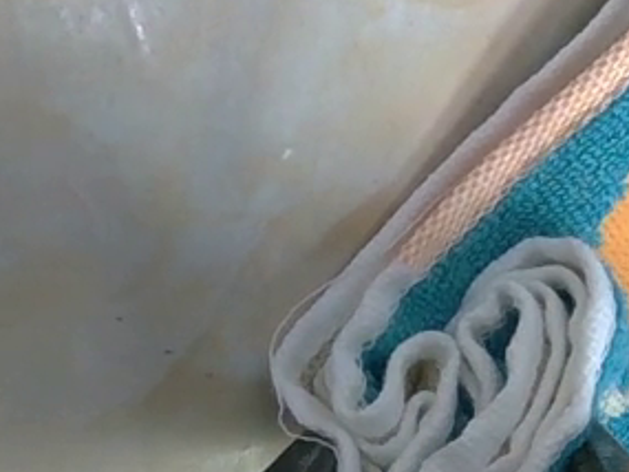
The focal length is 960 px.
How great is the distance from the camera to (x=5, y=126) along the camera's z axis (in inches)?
3.97

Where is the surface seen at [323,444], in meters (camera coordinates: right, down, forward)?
(0.001, 0.029, 0.130)

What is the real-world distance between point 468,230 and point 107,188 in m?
0.05

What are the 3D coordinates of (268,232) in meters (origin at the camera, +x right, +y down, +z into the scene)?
(-0.006, 0.000, 0.127)

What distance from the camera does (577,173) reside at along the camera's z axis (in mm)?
140

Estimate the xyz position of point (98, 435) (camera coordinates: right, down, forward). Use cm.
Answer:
(-2.7, 2.6, 12.6)

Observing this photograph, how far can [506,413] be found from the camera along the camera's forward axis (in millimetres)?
127

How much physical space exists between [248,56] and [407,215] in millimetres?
37

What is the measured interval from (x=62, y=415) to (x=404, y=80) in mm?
61

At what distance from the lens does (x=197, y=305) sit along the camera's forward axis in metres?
0.13

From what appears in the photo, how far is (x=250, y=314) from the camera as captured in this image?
0.432ft

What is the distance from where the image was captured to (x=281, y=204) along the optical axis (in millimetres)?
126

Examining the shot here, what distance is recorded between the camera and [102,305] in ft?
0.38

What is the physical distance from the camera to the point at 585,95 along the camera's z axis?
13.5 centimetres

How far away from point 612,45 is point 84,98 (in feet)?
0.24

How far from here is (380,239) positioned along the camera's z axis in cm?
13.8

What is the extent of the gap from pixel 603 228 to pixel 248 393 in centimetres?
6.0

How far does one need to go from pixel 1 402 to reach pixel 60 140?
3.2cm
